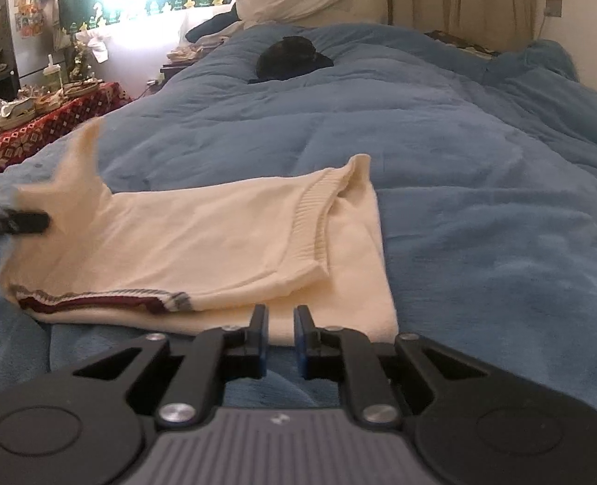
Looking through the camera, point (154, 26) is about 1.75 m away.
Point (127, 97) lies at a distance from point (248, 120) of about 1.28 m.
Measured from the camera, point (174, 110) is 0.70 m away.
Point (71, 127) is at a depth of 1.18 m.
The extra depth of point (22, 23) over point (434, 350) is 1.44 m.
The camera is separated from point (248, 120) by 0.59 m.
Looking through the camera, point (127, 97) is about 1.48 m away.
